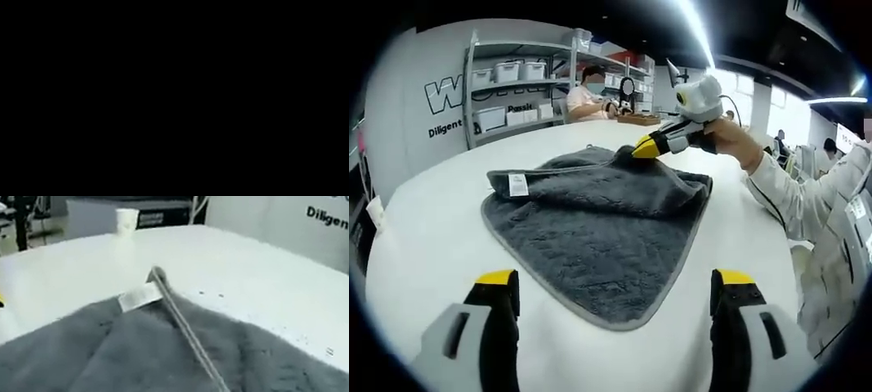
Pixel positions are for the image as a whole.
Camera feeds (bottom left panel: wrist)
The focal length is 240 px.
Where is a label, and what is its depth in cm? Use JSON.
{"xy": [141, 297], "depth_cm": 29.7}
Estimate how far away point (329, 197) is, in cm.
188.1
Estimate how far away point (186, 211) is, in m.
2.606
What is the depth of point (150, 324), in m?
0.271
